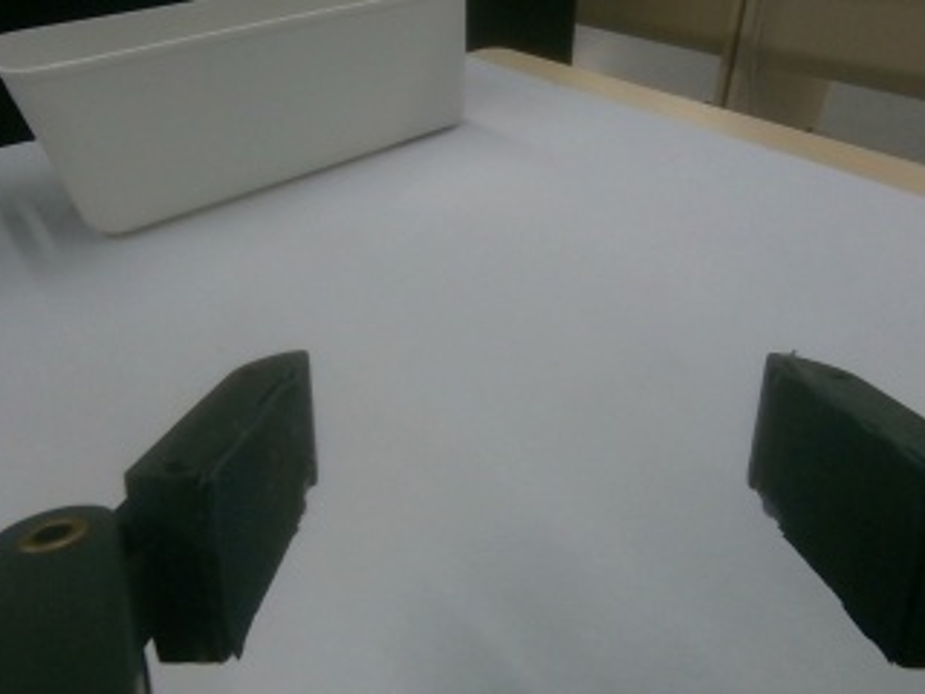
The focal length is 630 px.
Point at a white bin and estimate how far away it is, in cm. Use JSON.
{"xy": [198, 99], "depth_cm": 33.9}
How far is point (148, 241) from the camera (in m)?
0.35
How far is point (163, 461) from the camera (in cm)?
6.6
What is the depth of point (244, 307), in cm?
29.9
